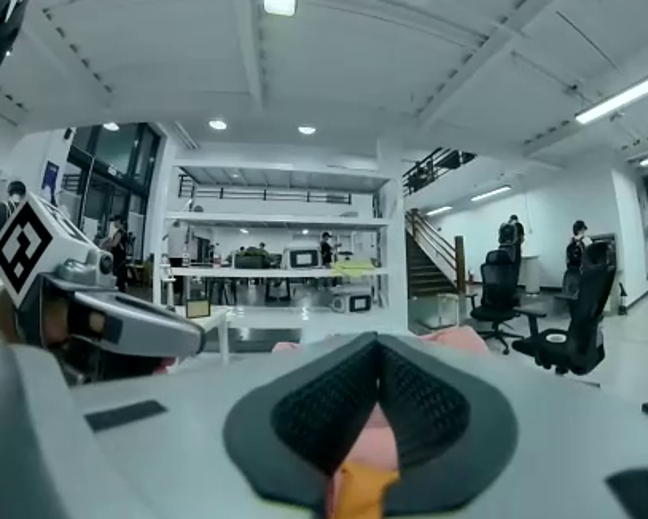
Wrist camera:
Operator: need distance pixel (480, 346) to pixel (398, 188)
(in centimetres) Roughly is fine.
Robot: 164 centimetres
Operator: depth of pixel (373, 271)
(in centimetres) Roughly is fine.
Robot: 184 centimetres
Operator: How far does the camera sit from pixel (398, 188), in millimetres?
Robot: 1968 millimetres
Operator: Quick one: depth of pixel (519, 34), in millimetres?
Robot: 835 millimetres
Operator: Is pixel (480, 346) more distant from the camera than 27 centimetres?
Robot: Yes
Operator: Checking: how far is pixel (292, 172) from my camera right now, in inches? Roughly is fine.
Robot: 74 inches
